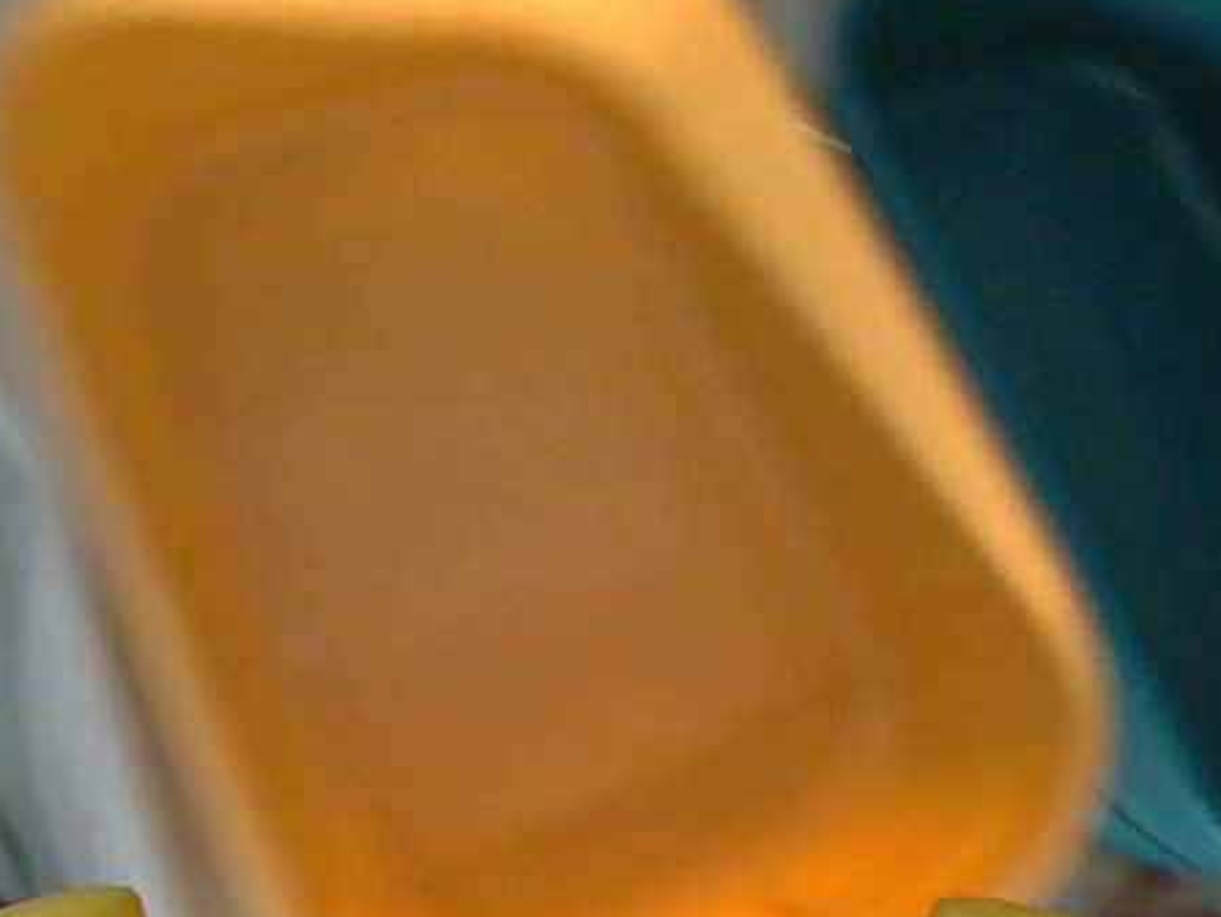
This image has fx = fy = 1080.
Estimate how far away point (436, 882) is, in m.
0.235
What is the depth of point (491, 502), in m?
0.259
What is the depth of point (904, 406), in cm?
22.7
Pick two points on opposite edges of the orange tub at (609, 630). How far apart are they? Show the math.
Physical size ≈ 16.5 cm
Edge pixels: (137, 667), (893, 264)
Apparent size = sqrt((893 - 137)^2 + (667 - 264)^2) = 857 px
